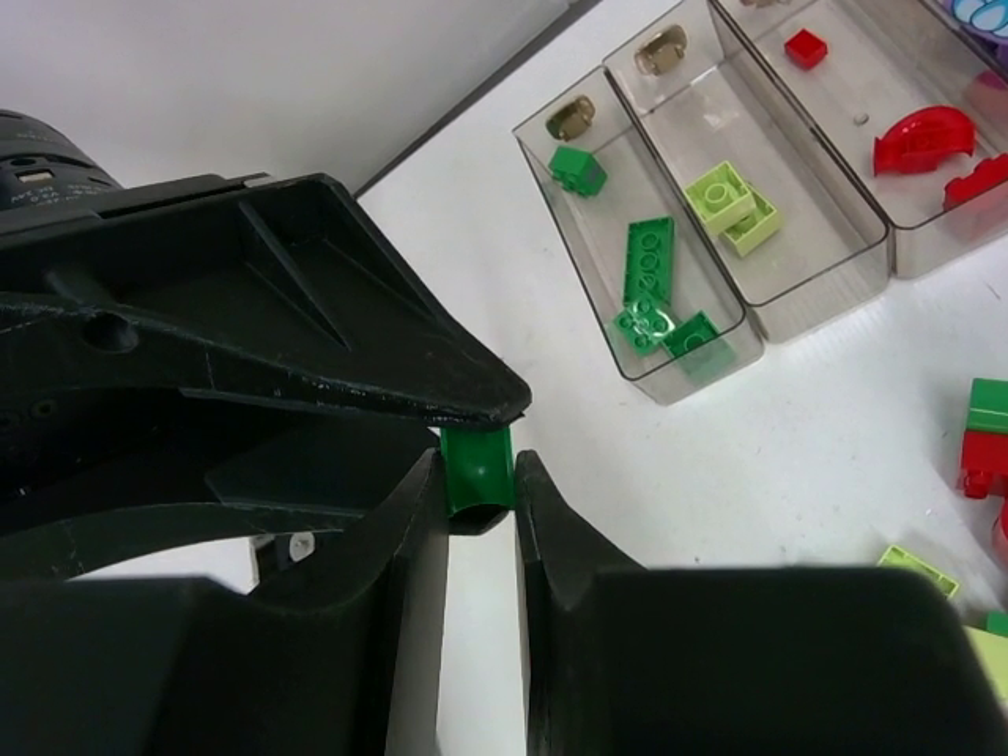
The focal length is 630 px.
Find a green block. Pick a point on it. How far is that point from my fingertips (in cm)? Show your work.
Where the fingertips would meet: at (485, 463), depth ~ 14.9 cm
Green block: at (718, 196), depth ~ 38.5 cm
Ahead = object depth - fingertip depth = 38.5 - 14.9 = 23.6 cm
Right of the fingertips ~ 13.7 cm
Down from the fingertips ~ -13.5 cm
Distance = sqrt(ahead**2 + right**2 + down**2) = sqrt(23.6**2 + 13.7**2 + (-13.5)**2) = 30.4 cm
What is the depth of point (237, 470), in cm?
15.2
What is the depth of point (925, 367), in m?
0.334
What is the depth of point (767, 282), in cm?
39.3
